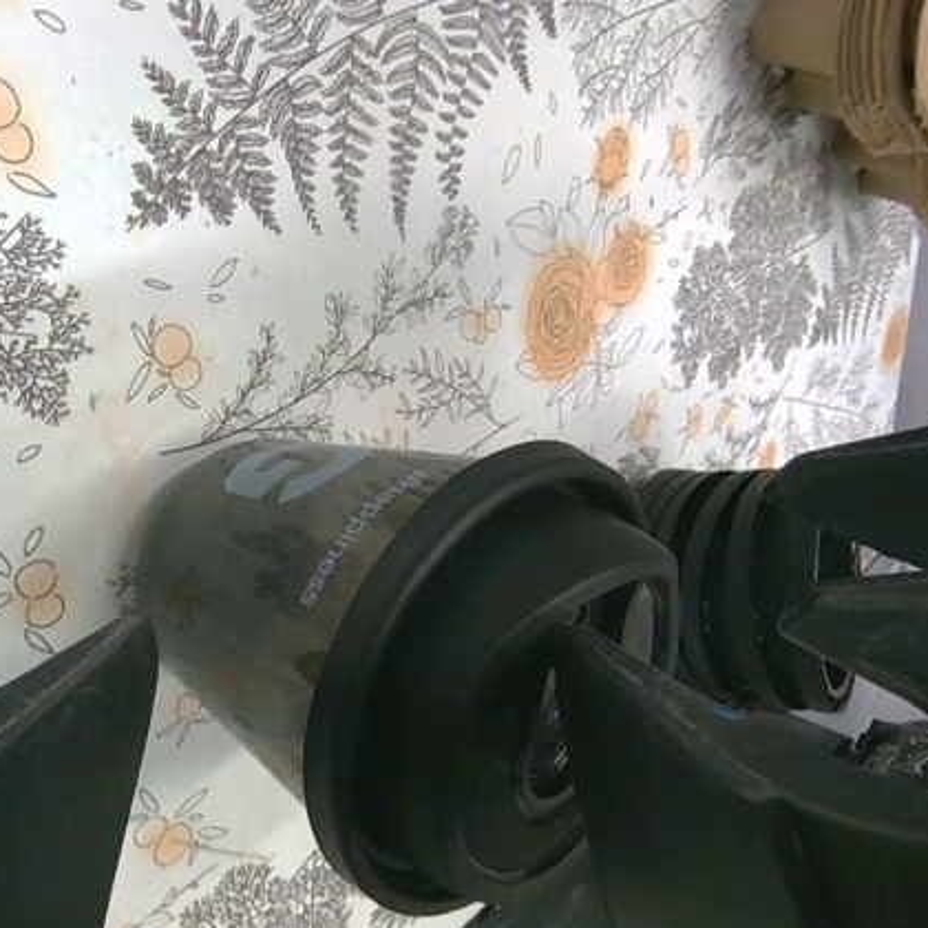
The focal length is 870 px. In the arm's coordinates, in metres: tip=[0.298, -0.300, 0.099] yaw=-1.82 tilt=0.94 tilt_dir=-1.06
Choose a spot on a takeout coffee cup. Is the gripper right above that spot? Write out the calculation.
Takeout coffee cup: at (361, 606)
Spot straight below the gripper: (352, 643)
Error right in the picture: about -0.007 m
Error up in the picture: about 0.012 m
Picture right, in the arm's axes = (cos(yaw), sin(yaw)) = (cos(-1.82), sin(-1.82)) = (-0.247, -0.969)
Picture up, in the arm's axes = (-sin(yaw), cos(yaw)) = (0.969, -0.247)
Move = error right * picture right + error up * picture up = -0.007 * (-0.247, -0.969) + 0.012 * (0.969, -0.247) = (0.013, 0.004) m
Target = tip + move = (0.298, -0.300) + (0.013, 0.004) = (0.311, -0.296) m
Length of the move = sqrt(0.013^2 + 0.004^2) = 0.014 m
Lined up (within 0.02 m)? 0.014 < 0.02, so yes
